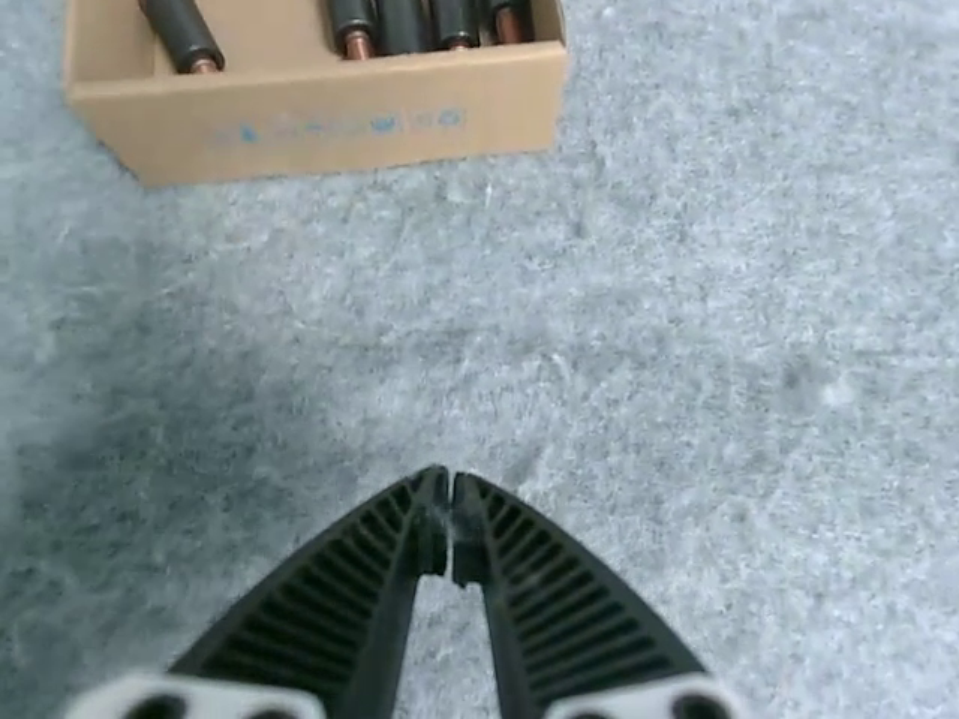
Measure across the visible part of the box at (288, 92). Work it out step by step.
Physical span ≈ 15.2 cm
Opposite edges: (65, 92), (561, 92)
Span in pixels = 561 − 65 = 496 px
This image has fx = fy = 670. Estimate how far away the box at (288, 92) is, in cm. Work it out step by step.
Distance from the camera = focal length × physical span / span in pixels = 670 × 15.2 / 496 = 20.5 cm
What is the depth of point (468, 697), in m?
0.197
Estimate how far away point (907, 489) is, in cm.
21.7
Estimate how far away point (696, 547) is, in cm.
21.0
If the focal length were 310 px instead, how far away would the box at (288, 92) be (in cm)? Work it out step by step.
Distance from the camera = focal length × physical span / span in pixels = 310 × 15.2 / 496 = 9.5 cm
